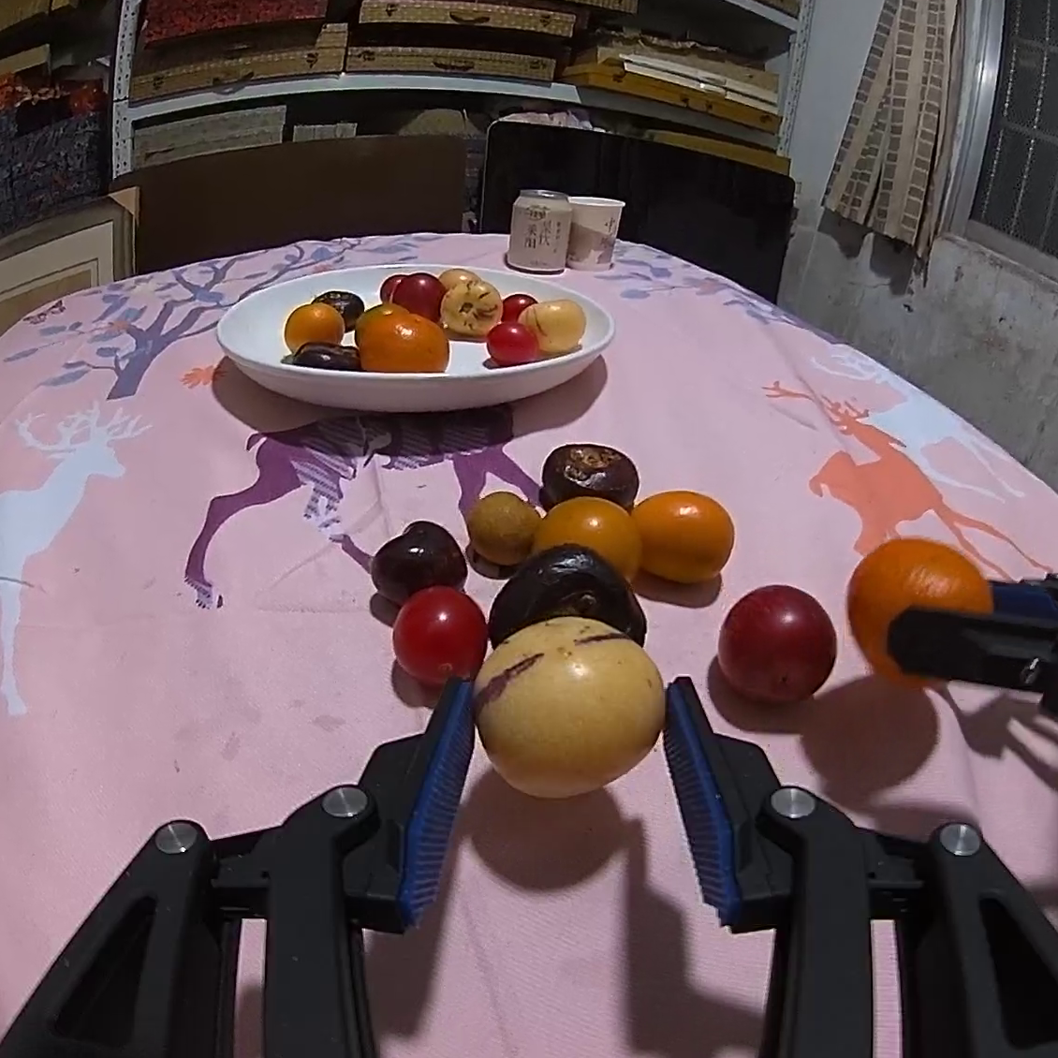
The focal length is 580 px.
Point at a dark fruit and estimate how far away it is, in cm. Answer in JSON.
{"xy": [421, 558], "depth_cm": 18.0}
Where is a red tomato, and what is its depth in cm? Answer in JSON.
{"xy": [442, 626], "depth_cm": 15.6}
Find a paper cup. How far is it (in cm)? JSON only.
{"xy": [598, 216], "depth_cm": 56.3}
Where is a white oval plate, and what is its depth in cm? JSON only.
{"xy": [249, 330], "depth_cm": 31.1}
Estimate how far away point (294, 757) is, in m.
0.14
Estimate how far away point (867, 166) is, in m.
1.19
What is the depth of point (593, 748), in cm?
10.5
